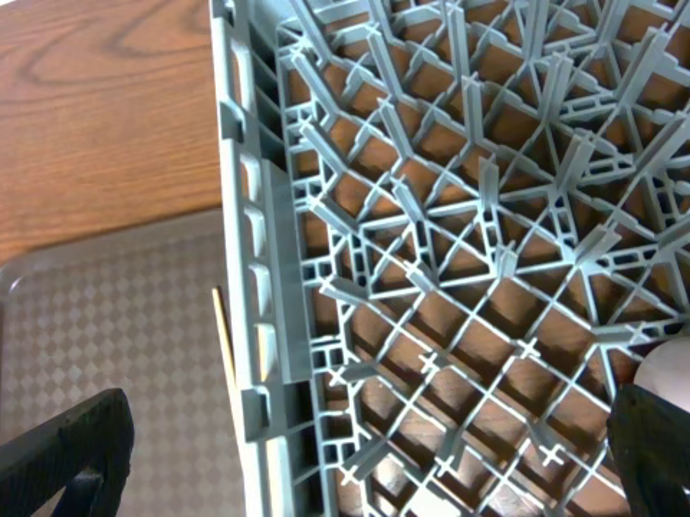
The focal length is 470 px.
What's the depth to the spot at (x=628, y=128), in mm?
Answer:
313 millimetres
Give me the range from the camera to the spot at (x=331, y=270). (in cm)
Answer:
36.4 centimetres
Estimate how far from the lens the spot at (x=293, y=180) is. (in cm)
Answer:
38.3 centimetres
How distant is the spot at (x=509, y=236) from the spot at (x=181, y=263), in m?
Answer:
0.273 metres
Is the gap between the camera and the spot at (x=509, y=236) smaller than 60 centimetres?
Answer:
yes
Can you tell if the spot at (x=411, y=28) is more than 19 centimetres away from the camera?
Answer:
yes
